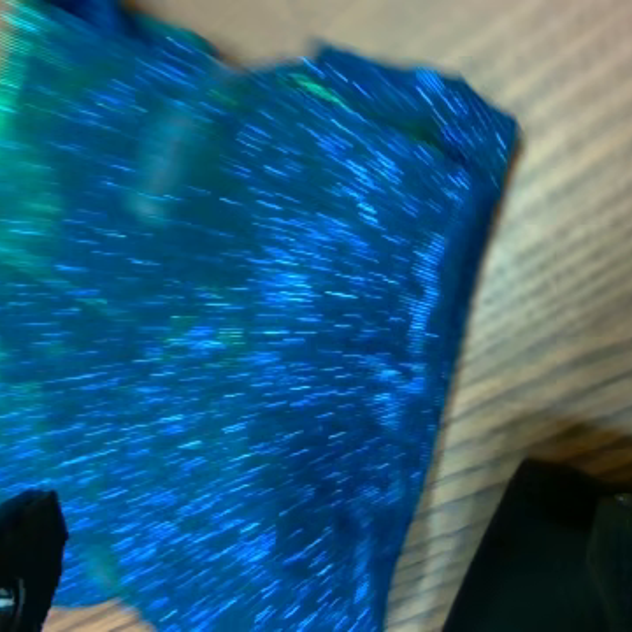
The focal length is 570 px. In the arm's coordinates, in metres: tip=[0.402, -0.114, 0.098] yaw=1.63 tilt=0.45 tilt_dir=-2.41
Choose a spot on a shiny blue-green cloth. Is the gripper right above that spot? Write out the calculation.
Shiny blue-green cloth: at (213, 236)
Spot straight below the gripper: (416, 390)
Gap right in the picture: about -0.078 m
Gap up in the picture: about 0.054 m
Picture right, in the arm's axes = (cos(yaw), sin(yaw)) = (cos(1.63), sin(1.63)) = (-0.059, 0.998)
Picture up, in the arm's axes = (-sin(yaw), cos(yaw)) = (-0.998, -0.059)
Move = gap right * picture right + gap up * picture up = -0.078 * (-0.059, 0.998) + 0.054 * (-0.998, -0.059) = (-0.049, -0.081) m
Goal = tip + move = (0.402, -0.114) + (-0.049, -0.081) = (0.353, -0.195) m
Length of the move = sqrt((-0.049)^2 + (-0.081)^2) = 0.095 m
Lined up (within 0.02 m)? 0.095 >= 0.02, so no
